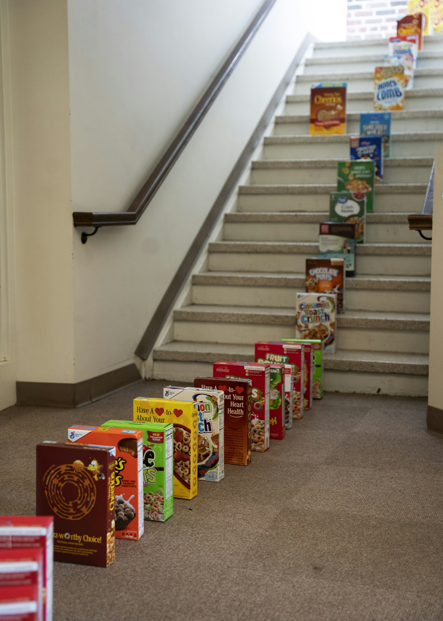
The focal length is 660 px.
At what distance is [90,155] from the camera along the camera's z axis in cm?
334

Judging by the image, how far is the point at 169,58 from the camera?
4137 millimetres

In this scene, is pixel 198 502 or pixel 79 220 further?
pixel 79 220

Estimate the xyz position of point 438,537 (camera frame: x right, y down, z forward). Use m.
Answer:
(0.64, 0.67, 1.94)

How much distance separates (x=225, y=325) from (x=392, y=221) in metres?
1.41

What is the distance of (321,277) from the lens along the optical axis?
394 cm

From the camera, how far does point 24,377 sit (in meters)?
3.40

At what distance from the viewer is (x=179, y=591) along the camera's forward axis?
1631mm

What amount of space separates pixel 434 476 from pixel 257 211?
10.0ft

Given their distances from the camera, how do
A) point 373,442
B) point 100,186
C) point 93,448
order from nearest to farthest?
1. point 93,448
2. point 373,442
3. point 100,186

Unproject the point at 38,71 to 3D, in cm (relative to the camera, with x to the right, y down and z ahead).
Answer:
(-88, -115, 320)

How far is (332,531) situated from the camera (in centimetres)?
198

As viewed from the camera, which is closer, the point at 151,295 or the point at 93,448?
the point at 93,448

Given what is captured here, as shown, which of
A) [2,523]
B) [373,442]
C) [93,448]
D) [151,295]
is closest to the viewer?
[2,523]

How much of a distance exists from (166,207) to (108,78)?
946 mm

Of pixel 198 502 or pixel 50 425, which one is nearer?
pixel 198 502

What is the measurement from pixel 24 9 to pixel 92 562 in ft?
8.62

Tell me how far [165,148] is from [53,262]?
4.06 feet

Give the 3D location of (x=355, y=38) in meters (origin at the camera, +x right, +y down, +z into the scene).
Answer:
(1.74, -3.51, 8.56)

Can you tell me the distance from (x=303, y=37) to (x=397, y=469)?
5334 millimetres

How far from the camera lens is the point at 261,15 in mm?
5422

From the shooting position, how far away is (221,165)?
16.2 feet

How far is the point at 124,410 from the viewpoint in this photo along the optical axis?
3.30m
